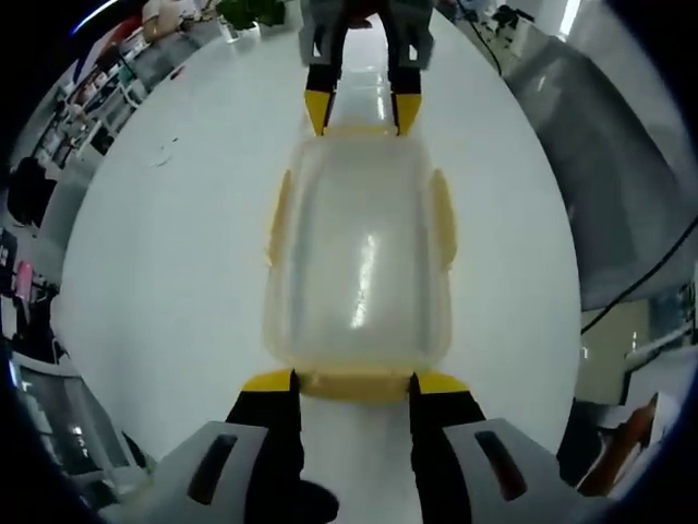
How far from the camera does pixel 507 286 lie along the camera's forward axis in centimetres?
17.4

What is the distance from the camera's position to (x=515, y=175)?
0.207m

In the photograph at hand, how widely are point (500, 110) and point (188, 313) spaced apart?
1.587 feet

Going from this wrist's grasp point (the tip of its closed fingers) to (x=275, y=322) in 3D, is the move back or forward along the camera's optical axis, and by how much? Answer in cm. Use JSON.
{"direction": "forward", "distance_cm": 5.6}

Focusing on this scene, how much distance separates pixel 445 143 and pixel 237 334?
0.289 meters

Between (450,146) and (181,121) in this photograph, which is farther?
(181,121)

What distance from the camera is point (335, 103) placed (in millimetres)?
253

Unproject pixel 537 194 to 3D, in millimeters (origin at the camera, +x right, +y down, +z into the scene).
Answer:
(211, -79, 198)

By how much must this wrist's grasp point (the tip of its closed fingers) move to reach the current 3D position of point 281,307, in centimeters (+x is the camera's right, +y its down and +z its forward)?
(-5.8, -1.4, 5.8)

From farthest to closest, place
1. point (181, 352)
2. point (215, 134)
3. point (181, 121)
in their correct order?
1. point (181, 121)
2. point (215, 134)
3. point (181, 352)

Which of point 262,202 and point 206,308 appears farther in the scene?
point 262,202

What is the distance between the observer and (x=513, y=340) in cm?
16.1

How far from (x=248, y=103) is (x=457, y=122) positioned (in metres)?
0.315

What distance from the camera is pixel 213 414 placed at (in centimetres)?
15.8

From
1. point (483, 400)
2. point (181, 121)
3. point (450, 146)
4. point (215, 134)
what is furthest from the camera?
point (181, 121)

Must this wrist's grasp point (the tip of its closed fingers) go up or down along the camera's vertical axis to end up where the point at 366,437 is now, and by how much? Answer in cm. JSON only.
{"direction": "down", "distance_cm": 9.1}

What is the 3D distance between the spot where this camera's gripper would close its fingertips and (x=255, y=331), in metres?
0.100

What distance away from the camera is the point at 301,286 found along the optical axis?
0.606 feet

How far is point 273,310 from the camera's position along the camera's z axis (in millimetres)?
183

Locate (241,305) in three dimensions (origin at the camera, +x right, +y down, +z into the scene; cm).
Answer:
(-10.1, 3.8, 18.7)

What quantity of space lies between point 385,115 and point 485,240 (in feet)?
0.614

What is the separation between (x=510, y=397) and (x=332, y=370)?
0.168 metres

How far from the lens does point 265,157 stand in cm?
23.3

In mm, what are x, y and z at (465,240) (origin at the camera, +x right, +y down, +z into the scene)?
(98, -20, 189)

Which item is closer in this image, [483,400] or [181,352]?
[483,400]

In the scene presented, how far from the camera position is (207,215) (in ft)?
0.716

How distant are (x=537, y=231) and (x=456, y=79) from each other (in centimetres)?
28.7
